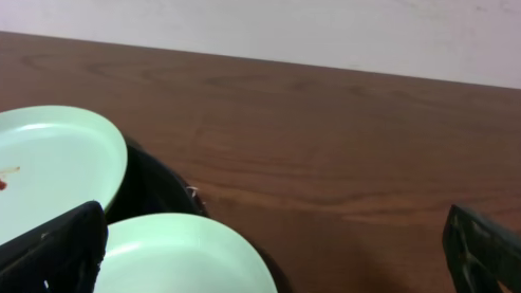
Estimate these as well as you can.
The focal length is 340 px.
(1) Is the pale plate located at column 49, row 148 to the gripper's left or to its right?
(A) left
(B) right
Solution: A
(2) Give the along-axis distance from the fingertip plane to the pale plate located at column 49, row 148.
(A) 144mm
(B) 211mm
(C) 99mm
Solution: B
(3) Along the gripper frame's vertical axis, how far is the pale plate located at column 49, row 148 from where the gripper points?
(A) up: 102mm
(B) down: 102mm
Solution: B
